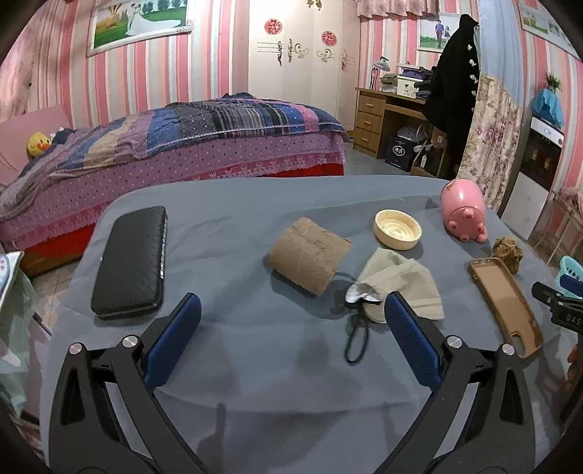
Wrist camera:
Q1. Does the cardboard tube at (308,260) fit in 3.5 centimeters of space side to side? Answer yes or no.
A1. no

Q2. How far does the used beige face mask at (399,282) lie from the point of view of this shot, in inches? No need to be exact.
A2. Estimated at 7 inches.

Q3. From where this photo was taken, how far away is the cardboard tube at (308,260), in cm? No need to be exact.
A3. It's roughly 18 centimeters from the lens.

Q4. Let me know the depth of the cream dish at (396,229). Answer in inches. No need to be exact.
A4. I'd estimate 10 inches.

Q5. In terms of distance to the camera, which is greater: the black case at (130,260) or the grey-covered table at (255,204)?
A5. The farther one is the grey-covered table.

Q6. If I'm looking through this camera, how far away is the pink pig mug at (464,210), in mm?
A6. 235 millimeters or so.

